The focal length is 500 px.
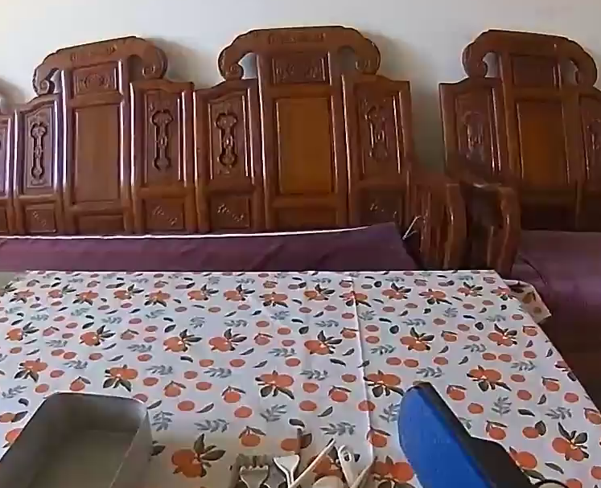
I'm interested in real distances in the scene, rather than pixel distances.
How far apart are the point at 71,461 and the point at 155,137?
1294 millimetres

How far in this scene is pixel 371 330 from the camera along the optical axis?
0.730m

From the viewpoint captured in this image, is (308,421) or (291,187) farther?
(291,187)

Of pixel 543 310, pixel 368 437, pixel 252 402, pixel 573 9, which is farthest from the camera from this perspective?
pixel 573 9

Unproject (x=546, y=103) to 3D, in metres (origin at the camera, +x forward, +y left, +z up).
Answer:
(1.481, -0.850, 0.462)

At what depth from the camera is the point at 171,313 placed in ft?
2.599

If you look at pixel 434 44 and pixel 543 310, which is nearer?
pixel 543 310

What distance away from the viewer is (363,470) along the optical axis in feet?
1.510

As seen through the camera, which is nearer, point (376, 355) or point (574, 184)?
point (376, 355)

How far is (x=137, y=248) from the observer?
1.439 metres

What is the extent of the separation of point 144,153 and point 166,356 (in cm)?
107.8

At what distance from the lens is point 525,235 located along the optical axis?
142.4cm

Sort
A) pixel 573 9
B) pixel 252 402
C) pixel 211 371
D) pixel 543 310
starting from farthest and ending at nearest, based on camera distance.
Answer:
pixel 573 9 → pixel 543 310 → pixel 211 371 → pixel 252 402

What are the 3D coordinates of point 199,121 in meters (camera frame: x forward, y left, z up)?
(1.560, 0.319, 0.400)

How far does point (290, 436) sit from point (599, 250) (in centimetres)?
121.0

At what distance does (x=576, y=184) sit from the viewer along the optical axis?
1.490 metres

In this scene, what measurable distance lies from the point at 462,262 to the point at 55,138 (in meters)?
1.401

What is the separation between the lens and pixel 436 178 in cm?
117.8

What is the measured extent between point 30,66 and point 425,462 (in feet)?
6.369

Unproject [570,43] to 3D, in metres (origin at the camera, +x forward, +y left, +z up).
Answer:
(1.439, -0.973, 0.678)

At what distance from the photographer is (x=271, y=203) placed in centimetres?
156.7

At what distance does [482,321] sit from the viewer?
74.7 cm

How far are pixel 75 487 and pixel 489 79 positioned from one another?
5.188ft
